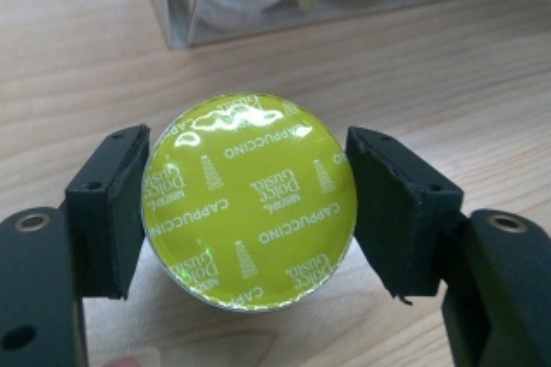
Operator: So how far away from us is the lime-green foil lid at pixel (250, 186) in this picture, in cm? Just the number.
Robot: 8.2
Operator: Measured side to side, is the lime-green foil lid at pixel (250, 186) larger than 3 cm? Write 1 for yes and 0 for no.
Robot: 1
